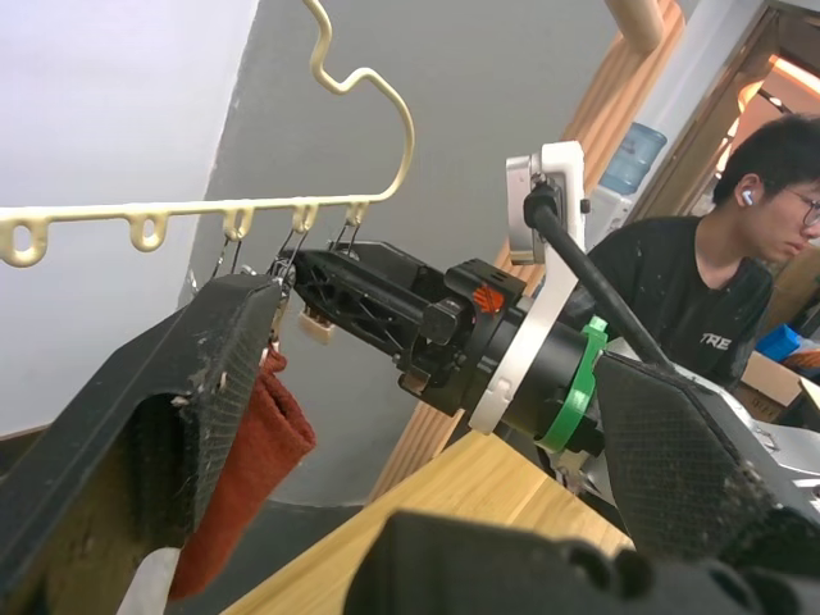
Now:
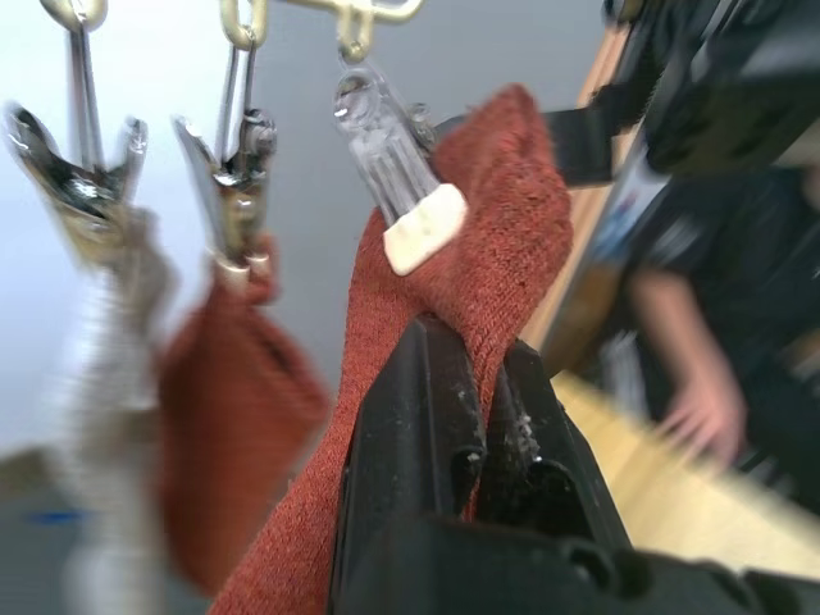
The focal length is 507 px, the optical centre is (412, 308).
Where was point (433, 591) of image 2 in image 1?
on the gripper
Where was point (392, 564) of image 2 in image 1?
on the gripper
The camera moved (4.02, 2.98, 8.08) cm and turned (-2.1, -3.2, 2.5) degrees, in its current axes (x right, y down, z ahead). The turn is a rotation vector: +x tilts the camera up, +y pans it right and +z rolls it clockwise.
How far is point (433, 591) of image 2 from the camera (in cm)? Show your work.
Same point in image 1: it moves with the camera, so can't triangulate
Estimated depth ≈ 4.9 cm
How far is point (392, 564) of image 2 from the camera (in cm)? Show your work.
Same point in image 1: it moves with the camera, so can't triangulate
Estimated depth ≈ 5.2 cm
